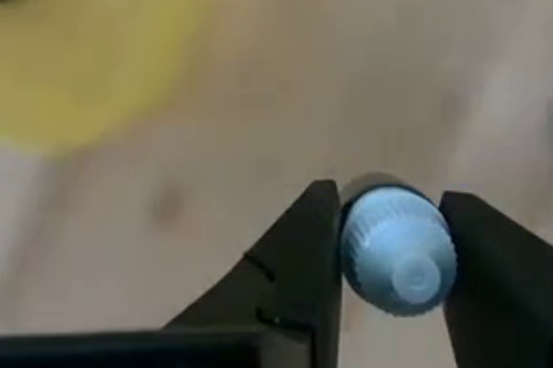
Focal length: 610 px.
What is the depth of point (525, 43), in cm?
21.3
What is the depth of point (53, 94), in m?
0.226
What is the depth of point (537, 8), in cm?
21.3
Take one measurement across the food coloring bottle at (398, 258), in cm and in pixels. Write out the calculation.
Real span ~ 2.1 cm
Opposite edges: (398, 182), (398, 316)
Span in pixels = 316 - 182 = 134 px
